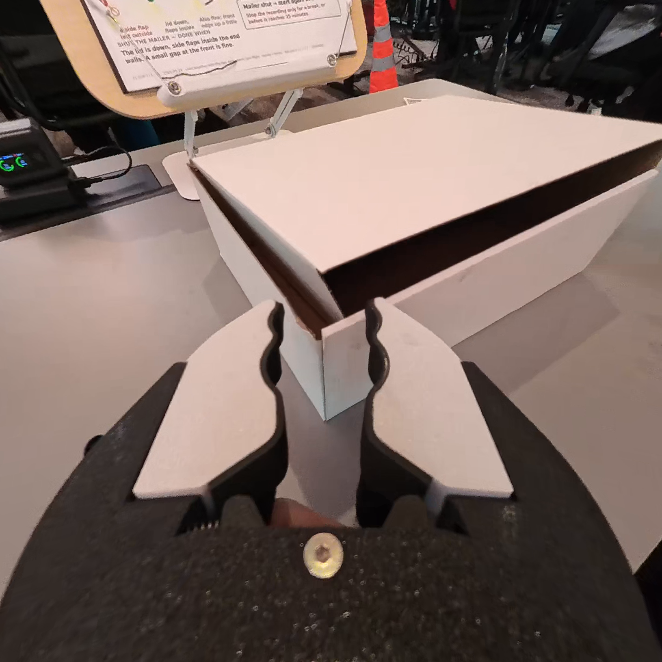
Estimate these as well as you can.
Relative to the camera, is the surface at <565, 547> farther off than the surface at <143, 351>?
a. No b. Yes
a. No
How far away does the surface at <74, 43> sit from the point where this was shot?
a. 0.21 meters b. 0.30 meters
b. 0.30 meters
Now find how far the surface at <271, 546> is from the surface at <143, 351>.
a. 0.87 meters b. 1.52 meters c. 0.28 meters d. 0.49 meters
c. 0.28 meters
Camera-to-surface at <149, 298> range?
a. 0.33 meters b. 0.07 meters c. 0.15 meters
a. 0.33 meters
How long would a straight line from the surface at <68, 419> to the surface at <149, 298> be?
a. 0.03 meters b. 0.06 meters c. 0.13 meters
c. 0.13 meters
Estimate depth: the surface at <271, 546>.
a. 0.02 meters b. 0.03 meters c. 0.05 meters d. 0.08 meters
c. 0.05 meters
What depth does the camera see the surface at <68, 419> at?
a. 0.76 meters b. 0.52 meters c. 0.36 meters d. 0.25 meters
d. 0.25 meters
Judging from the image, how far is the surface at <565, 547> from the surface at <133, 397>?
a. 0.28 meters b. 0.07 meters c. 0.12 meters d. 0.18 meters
a. 0.28 meters
